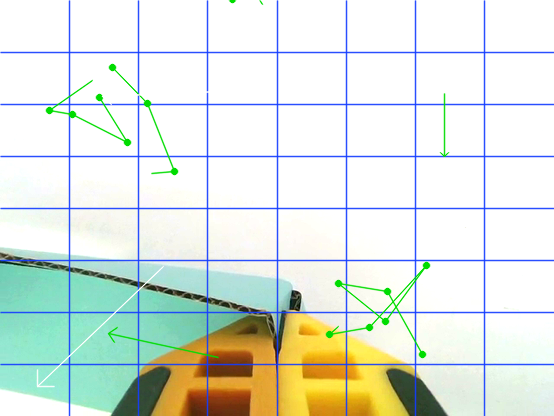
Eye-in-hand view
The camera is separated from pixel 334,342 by 7 centimeters.
